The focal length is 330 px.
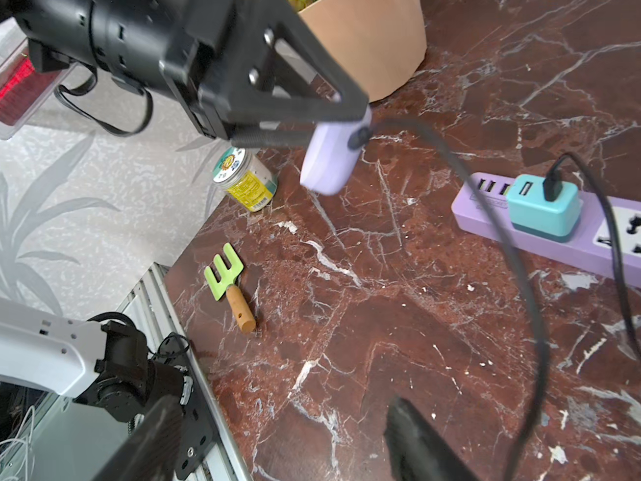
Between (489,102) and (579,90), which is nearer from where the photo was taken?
(579,90)

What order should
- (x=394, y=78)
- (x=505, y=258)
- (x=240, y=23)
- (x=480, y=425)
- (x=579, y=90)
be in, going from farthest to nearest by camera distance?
(x=394, y=78) > (x=579, y=90) > (x=505, y=258) > (x=480, y=425) > (x=240, y=23)

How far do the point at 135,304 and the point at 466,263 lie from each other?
0.61 meters

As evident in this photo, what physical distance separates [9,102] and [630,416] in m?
0.68

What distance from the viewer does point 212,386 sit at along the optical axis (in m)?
0.45

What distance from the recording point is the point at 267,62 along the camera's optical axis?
168 millimetres

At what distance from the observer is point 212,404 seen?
43.5cm

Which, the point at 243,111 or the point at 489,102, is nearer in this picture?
the point at 243,111

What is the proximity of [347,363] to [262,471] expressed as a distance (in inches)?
5.54

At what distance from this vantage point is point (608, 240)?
0.28 m

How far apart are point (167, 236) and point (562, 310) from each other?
664 mm

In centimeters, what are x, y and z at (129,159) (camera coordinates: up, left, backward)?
(14.6, 36.9, -58.9)

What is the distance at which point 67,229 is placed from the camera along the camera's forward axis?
569mm

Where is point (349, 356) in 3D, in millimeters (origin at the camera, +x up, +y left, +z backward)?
(-117, -28, -371)

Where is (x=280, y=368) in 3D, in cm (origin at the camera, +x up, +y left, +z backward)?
(-14.6, 5.2, -40.8)

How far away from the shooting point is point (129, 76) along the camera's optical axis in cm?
17.8

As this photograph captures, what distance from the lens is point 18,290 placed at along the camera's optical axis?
1.834 ft

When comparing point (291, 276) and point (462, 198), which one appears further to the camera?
point (291, 276)

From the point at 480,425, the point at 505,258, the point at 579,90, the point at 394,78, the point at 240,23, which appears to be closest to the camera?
the point at 240,23

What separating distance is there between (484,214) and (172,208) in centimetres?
58.7

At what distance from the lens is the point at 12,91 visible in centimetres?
37.2

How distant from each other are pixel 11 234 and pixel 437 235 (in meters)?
0.69

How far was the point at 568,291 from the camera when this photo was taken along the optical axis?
302 mm
